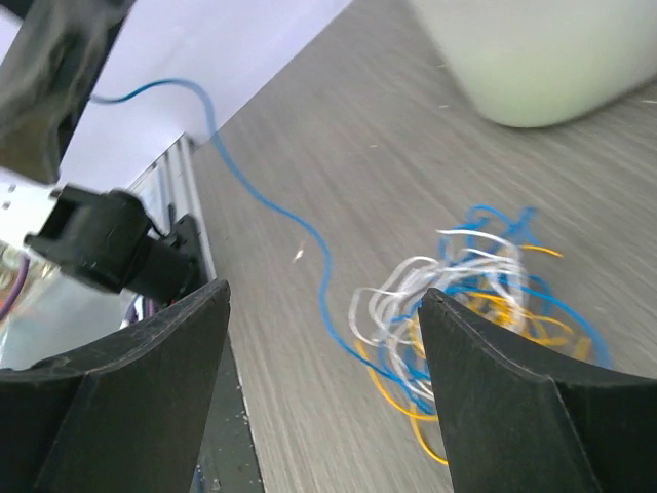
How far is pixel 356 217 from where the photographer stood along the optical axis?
14.14 inches

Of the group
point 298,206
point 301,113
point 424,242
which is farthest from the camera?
point 301,113

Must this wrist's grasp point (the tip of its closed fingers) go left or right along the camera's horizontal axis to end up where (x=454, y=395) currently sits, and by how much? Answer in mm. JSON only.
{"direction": "right", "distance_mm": 37}

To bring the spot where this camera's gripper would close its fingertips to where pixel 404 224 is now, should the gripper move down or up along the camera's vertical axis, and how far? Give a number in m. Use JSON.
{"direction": "up", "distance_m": 0.035}

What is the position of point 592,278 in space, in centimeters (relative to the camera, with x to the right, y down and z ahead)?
(15.2, 1.9, 23.1)

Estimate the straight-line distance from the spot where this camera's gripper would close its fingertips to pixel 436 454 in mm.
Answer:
150

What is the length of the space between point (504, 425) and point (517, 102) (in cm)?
24.8

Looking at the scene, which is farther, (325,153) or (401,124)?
(325,153)

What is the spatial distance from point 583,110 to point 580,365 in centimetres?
25.0

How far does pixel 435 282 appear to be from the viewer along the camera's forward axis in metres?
0.282

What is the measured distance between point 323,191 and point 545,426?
0.349 metres

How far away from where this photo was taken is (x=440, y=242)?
298mm

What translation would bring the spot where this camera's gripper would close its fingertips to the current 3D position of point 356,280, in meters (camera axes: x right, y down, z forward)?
(0.024, 0.010, 0.177)

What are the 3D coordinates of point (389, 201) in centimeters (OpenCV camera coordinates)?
(5.1, -3.8, 34.6)

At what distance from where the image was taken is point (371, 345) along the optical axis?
292mm

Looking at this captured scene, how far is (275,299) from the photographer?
0.369m

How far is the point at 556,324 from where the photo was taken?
230 mm

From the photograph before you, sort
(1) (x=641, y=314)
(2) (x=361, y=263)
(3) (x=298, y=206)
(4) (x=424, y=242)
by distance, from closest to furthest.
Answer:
(1) (x=641, y=314), (4) (x=424, y=242), (2) (x=361, y=263), (3) (x=298, y=206)

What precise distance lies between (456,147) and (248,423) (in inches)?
11.09

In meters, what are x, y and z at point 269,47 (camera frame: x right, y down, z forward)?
(-0.093, -0.305, 0.615)

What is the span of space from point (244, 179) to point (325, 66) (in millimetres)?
178

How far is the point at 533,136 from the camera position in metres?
0.295

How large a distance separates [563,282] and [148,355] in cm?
23.5

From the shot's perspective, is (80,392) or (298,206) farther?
(298,206)

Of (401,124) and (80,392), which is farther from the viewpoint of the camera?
(401,124)

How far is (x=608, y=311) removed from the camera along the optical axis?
0.718 ft

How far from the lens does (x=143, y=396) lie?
0.083 metres
